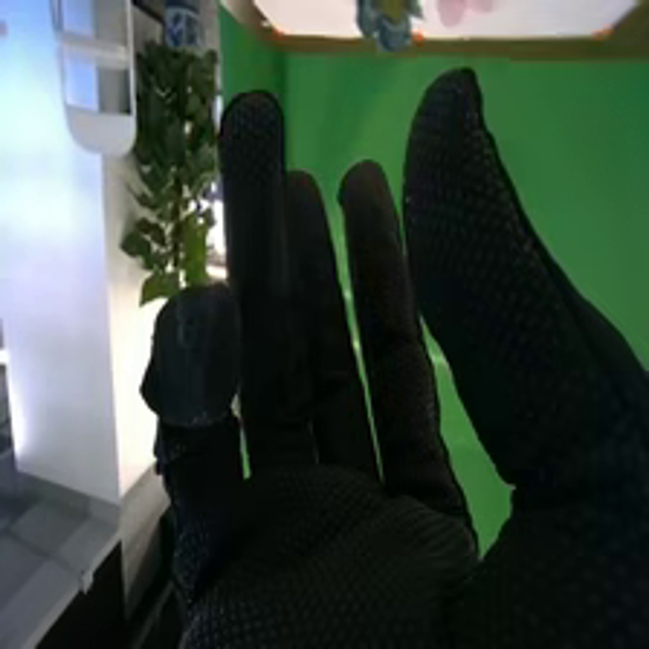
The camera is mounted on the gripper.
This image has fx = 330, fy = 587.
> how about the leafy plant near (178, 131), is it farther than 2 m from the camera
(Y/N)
Y.
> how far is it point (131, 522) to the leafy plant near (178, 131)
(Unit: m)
Approximately 1.93 m.
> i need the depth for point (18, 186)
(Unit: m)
Approximately 2.41 m.
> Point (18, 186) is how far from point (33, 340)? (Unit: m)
Approximately 0.67 m.
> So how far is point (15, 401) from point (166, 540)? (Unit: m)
Approximately 1.40 m.
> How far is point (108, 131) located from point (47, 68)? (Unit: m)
Approximately 0.56 m.
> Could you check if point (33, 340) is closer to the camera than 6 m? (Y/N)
Y.
